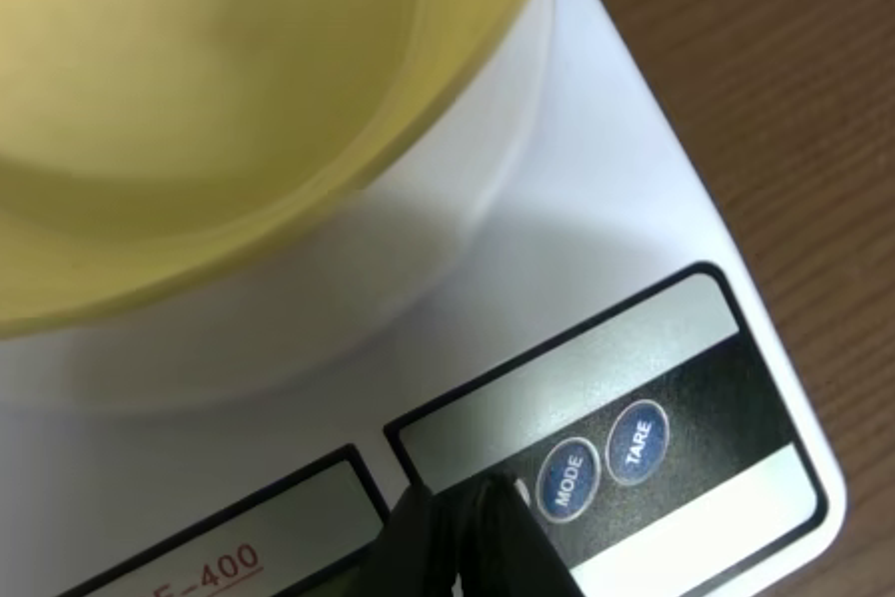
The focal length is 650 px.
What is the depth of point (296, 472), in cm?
11.0
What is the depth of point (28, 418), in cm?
10.7
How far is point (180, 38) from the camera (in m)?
0.10
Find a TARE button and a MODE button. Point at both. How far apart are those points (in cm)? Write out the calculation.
TARE button: at (636, 442), depth ≈ 11.6 cm
MODE button: at (560, 478), depth ≈ 11.5 cm
Gap in the image plane ≈ 1.5 cm
Depth gap = 11.6 − 11.5 = 0.1 cm
Straight-line distance = √(gap in the image plane² + depth gap²) = √(1.5² + 0.1²) = 1.5 cm
